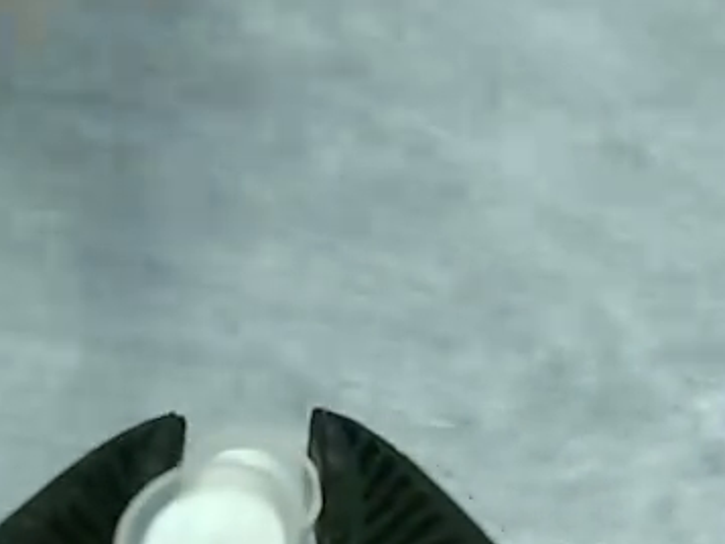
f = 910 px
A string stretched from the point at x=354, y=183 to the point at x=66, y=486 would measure 7.5 cm.
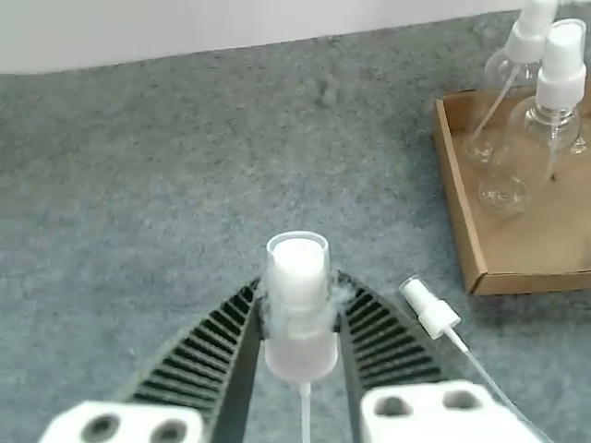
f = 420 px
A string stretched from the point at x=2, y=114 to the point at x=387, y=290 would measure 46.4 cm.
